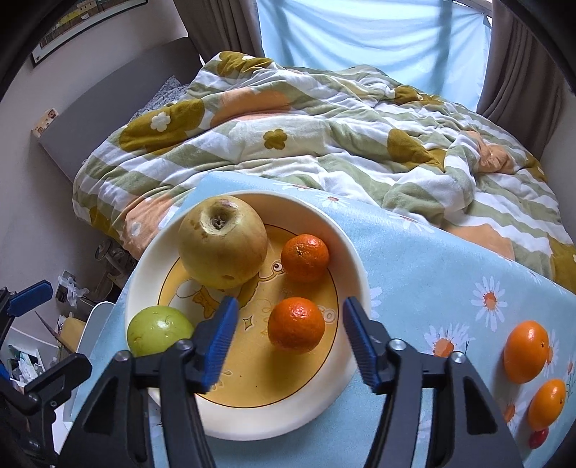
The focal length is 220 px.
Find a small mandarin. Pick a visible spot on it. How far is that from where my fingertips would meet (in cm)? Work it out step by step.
Where the fingertips would meet: at (290, 306), depth: about 12.9 cm
Small mandarin: at (305, 257), depth: about 15.3 cm
Ahead = object depth - fingertip depth = 15.3 - 12.9 = 2.4 cm
Right of the fingertips: about 1.0 cm
Down from the fingertips: about -2.8 cm
Distance = sqrt(ahead^2 + right^2 + down^2) = sqrt(2.4^2 + 1.0^2 + (-2.8)^2) = 3.8 cm
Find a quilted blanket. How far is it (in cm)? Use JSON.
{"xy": [356, 134], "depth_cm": 50.7}
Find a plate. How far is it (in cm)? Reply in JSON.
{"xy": [266, 392], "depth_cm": 13.5}
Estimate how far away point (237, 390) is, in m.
0.14
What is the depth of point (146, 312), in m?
0.13
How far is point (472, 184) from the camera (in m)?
0.38
